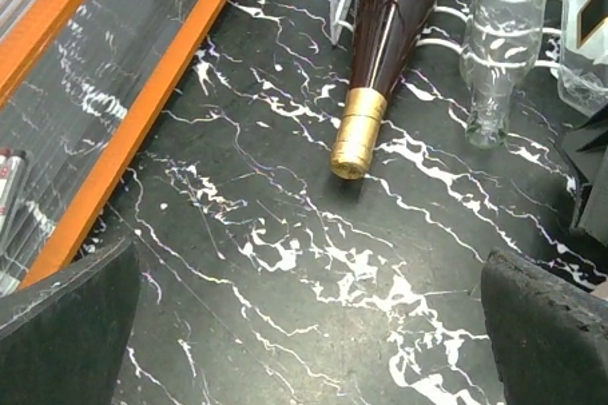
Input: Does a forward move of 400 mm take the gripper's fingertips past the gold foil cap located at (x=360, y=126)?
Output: Yes.
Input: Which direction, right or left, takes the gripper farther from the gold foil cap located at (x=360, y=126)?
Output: Left.
